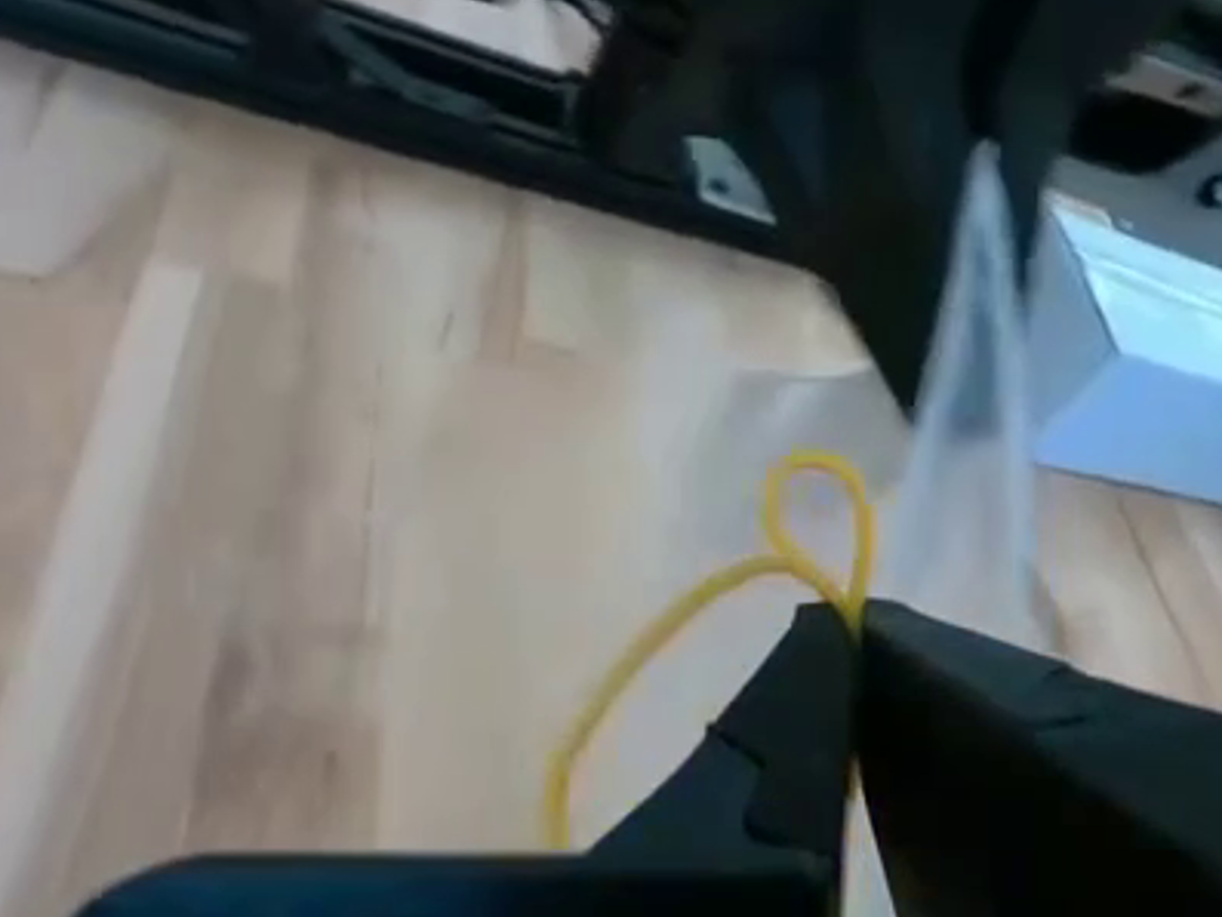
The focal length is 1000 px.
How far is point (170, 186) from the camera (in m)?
0.356
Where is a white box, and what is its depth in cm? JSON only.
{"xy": [1177, 389], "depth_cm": 46.5}
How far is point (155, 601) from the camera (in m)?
0.265
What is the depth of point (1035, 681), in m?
0.077
